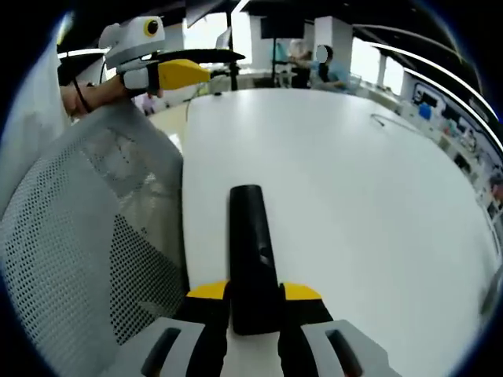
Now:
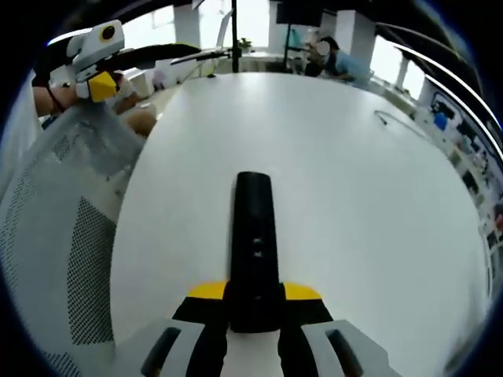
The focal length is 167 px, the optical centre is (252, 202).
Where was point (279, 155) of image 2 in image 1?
[321, 160]
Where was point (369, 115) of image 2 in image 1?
[365, 119]
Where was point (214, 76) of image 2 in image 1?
[220, 94]
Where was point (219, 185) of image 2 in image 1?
[286, 186]
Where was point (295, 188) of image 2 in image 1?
[344, 183]
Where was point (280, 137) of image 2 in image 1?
[314, 145]
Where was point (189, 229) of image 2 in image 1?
[276, 226]
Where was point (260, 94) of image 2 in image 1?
[275, 109]
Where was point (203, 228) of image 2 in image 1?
[288, 223]
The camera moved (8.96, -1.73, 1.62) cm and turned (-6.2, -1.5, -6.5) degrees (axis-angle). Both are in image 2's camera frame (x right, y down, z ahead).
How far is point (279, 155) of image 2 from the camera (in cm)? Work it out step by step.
In image 1: (321, 160)
Lens distortion: too large to triangulate
Estimated depth: about 22.0 cm
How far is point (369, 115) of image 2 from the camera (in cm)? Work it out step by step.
In image 1: (365, 119)
Lens distortion: too large to triangulate
Estimated depth: about 37.5 cm
